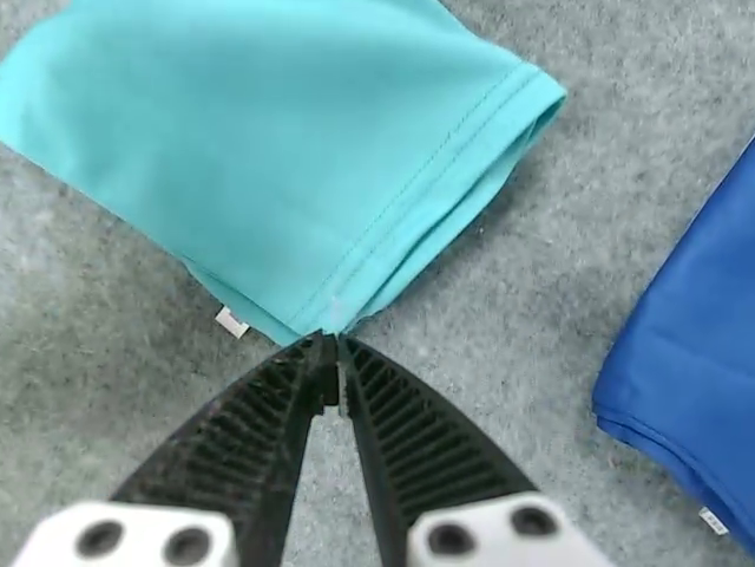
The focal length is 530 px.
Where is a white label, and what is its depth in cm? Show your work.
Location: (230, 320)
Opposite edges: (218, 311), (244, 333)
Apparent size = sqrt((244 - 218)^2 + (333 - 311)^2) = 34 px
Real size ≈ 1.5 cm
Depth = focal length * real size / apparent size = 530 * 1.5 / 34 = 23.4 cm
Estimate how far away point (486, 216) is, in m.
0.227
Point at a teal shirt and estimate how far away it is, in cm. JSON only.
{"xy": [296, 155], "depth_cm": 21.4}
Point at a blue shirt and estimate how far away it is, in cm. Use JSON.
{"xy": [696, 356], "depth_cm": 21.8}
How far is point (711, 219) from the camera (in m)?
0.215
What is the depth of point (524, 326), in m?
0.232
